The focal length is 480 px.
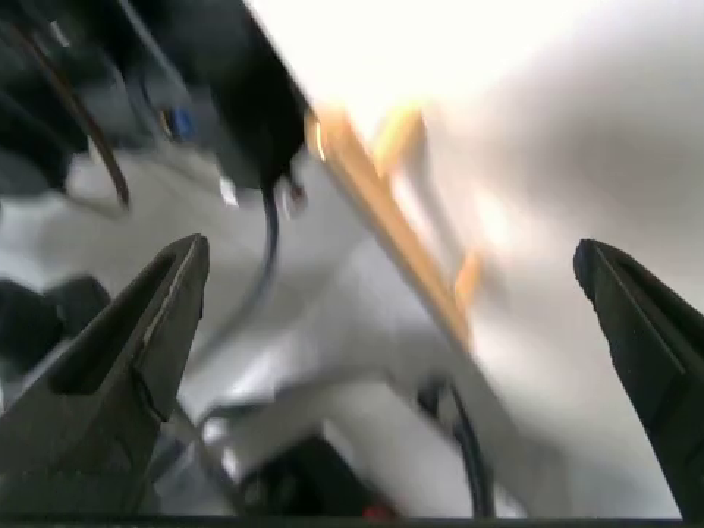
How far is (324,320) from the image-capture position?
0.925m

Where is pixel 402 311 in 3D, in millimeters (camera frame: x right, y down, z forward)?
(91, 86, 861)

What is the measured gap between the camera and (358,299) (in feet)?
2.985

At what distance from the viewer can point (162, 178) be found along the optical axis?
2.090ft

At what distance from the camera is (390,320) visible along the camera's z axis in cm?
86.3

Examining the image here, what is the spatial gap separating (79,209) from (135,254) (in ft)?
0.335

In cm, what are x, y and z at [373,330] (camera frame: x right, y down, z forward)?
(3.9, 12.2, 87.2)

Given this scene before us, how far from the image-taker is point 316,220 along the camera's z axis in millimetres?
826

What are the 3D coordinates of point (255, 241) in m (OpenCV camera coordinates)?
(-0.155, -0.036, 0.781)

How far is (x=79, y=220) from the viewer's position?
1.987ft

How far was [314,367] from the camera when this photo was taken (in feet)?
2.932

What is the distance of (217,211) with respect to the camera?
71.2cm

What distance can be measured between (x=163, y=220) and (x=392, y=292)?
0.417 m

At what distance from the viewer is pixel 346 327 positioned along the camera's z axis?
89.8 centimetres
